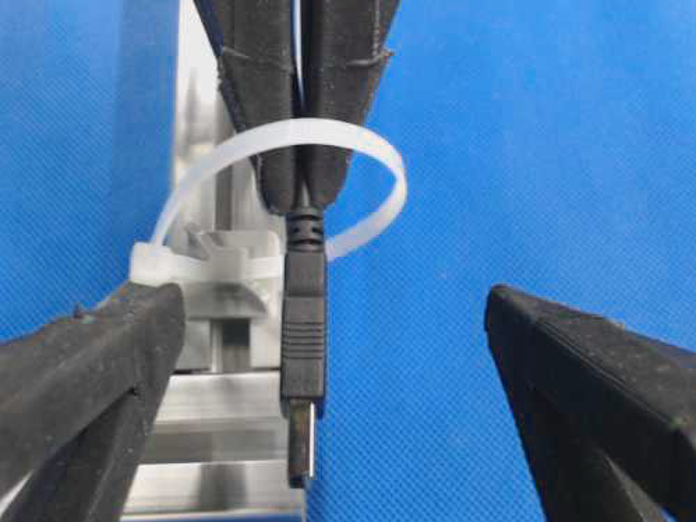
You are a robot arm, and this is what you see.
Now determine: pixel (201, 201) or pixel (573, 493), which is farther from the camera? Answer: Probably pixel (201, 201).
Which is the far one, pixel (336, 179) or pixel (507, 461)? Answer: It's pixel (507, 461).
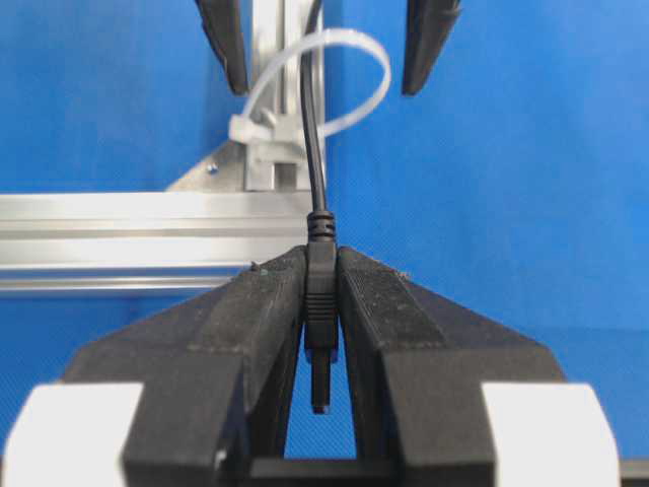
Now determine: pixel (222, 26) or pixel (494, 330), which is farther from the camera? Answer: Probably pixel (222, 26).
Which is the far one, pixel (205, 188) or pixel (390, 381)? Answer: It's pixel (205, 188).
